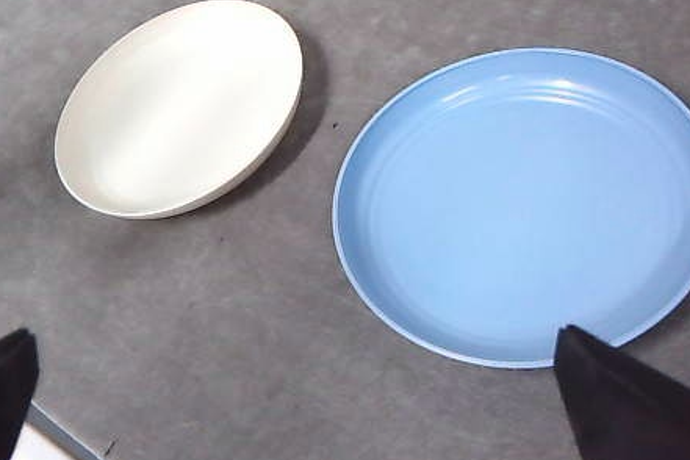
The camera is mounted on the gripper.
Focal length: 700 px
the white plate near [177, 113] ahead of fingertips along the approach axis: 417 millimeters
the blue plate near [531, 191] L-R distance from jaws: right 132 millimeters
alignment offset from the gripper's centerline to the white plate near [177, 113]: left 90 millimeters, down 75 millimeters
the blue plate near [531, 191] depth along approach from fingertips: 265 millimeters
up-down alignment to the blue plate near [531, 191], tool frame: down 78 millimeters
